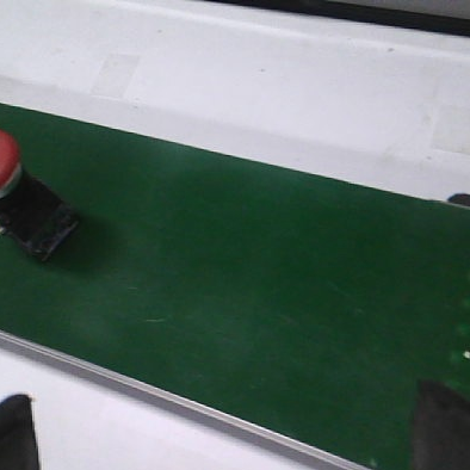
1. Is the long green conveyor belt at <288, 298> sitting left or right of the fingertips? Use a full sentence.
To center on the long green conveyor belt at <288, 298>, the arm must translate right.
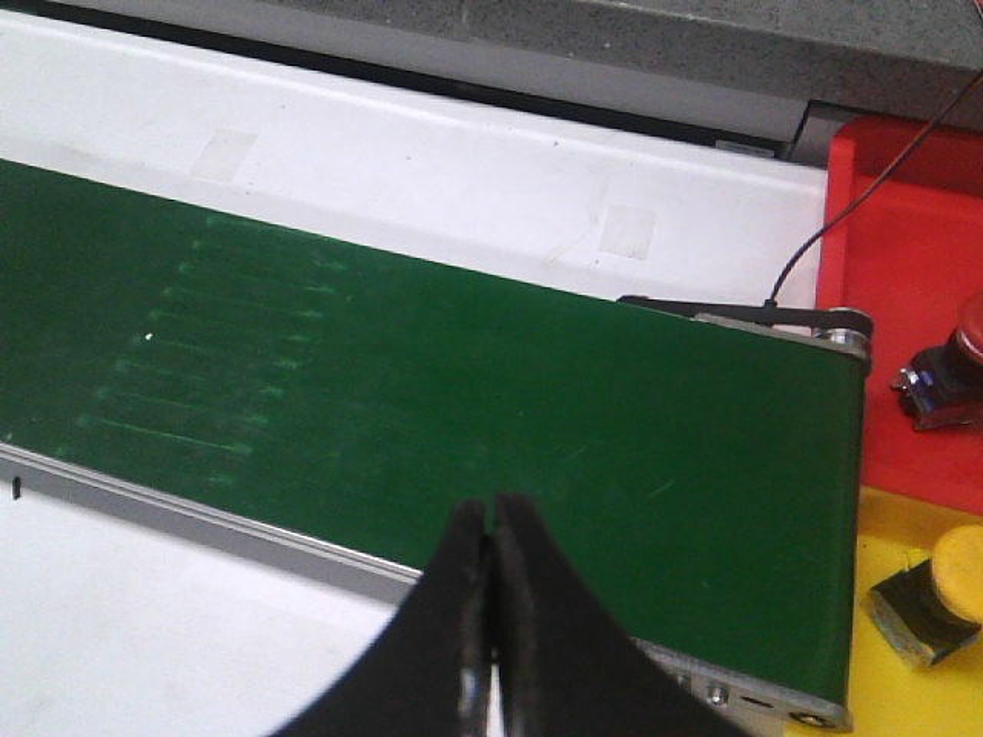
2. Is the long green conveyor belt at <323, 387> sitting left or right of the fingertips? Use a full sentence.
To center on the long green conveyor belt at <323, 387>, the arm must translate left.
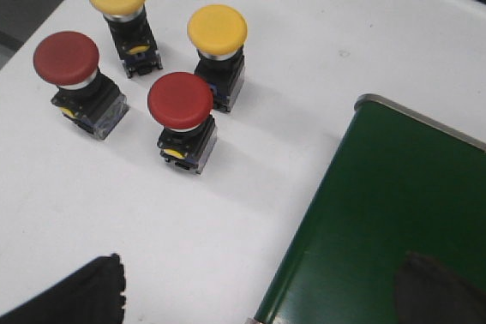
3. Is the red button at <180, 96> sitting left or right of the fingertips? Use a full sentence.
To center on the red button at <180, 96>, the arm must translate left.
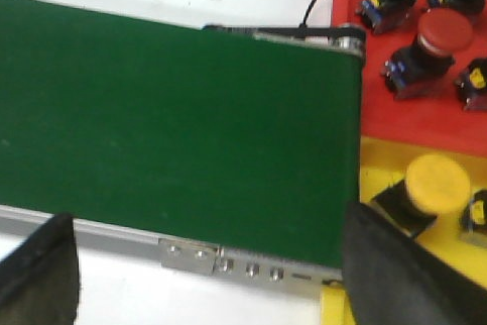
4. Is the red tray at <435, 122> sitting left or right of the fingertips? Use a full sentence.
To center on the red tray at <435, 122>, the arm must translate right.
